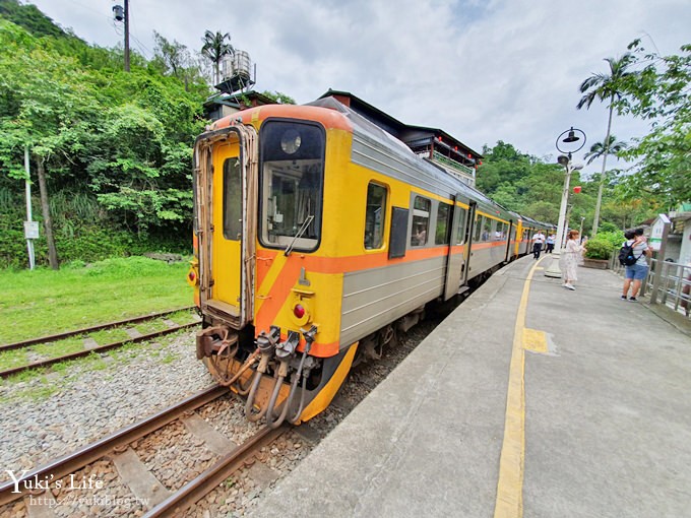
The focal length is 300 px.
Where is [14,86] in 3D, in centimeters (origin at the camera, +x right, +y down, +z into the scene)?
(-953, -496, 859)

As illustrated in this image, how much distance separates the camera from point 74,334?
512 centimetres

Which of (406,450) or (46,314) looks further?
(46,314)

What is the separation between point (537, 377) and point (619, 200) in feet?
18.5

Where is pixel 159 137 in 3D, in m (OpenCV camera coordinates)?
(-6.93, -4.51, 11.07)

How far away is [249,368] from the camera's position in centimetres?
318

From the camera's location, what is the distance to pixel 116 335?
5.16m

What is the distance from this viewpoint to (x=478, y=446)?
2.09 meters

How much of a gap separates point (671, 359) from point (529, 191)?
49655 mm

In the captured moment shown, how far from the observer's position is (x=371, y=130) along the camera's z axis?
11.0 ft

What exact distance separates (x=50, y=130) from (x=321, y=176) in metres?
11.7

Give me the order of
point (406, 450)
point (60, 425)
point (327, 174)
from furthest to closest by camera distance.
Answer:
point (60, 425) > point (327, 174) > point (406, 450)

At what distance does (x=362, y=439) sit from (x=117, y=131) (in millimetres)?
12843

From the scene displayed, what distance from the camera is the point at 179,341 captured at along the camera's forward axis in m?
5.10

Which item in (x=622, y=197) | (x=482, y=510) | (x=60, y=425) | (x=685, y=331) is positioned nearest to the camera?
(x=482, y=510)

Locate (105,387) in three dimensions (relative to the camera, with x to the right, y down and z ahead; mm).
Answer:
(-3017, 1614, 3742)

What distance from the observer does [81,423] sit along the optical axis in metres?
3.12

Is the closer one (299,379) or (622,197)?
(299,379)

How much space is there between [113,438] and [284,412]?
5.39 feet

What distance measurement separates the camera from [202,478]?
2371 mm

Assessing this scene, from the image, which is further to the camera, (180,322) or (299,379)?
(180,322)

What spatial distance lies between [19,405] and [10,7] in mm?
36773

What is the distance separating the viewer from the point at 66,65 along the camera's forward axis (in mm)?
9578
